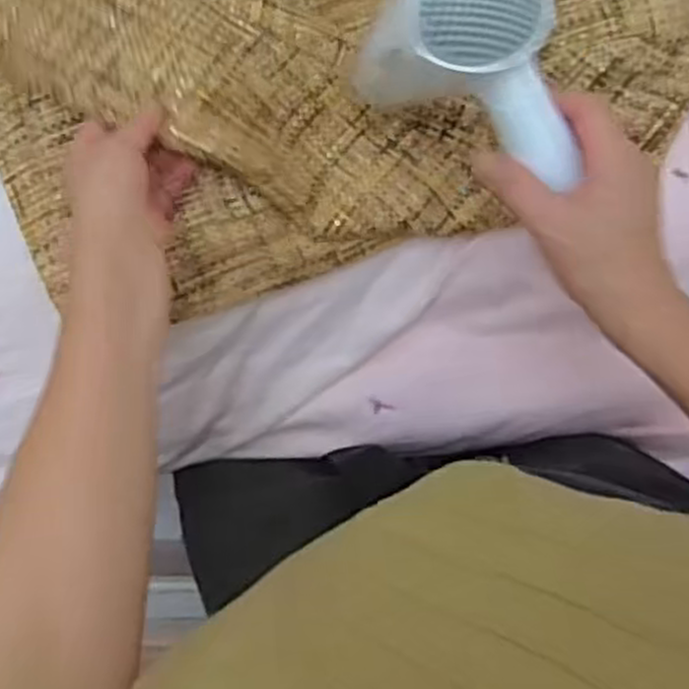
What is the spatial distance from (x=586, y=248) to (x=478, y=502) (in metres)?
0.145

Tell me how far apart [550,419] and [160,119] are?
361 mm

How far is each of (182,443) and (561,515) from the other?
0.367 meters

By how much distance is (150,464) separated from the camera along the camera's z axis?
0.384 meters

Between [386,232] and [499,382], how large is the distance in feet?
0.504

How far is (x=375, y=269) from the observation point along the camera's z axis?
60.7cm

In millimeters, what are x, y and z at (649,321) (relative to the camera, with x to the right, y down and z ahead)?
(143, -16, 405)

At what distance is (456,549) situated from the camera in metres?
0.318

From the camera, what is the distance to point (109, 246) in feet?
1.354

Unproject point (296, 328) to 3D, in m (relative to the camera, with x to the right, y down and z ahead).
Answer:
(-0.039, -0.017, 0.624)

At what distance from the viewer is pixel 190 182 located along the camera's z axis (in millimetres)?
520

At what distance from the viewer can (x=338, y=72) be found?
20.61 inches

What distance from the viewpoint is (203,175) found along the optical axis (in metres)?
0.524

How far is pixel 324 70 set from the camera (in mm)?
520

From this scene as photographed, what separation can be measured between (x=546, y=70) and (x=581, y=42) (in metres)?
0.029

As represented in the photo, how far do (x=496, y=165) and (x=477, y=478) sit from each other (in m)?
0.163

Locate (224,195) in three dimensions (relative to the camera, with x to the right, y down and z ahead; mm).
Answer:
(-83, -104, 528)

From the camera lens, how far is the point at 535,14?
0.365m
